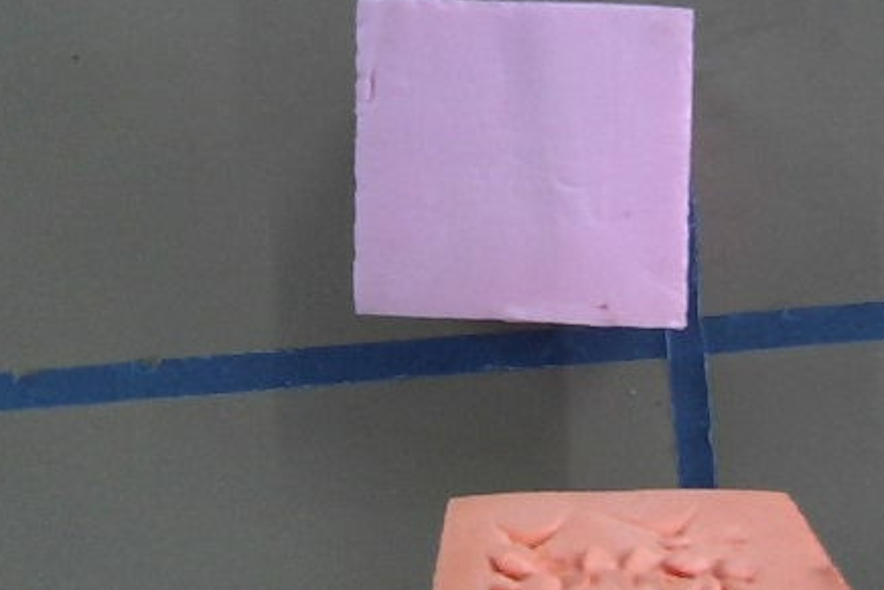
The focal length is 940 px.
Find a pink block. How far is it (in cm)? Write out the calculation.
Location: (526, 126)
Edges: (356, 158), (688, 165)
Size in pixels = √((688 − 356)² + (165 − 158)²) = 332 px
Physical size ≈ 6.2 cm
Depth = focal length × physical size / size in pixels = 940 × 6.2 / 332 = 17.6 cm
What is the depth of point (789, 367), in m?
0.237
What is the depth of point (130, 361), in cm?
23.4
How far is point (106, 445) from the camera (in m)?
0.235
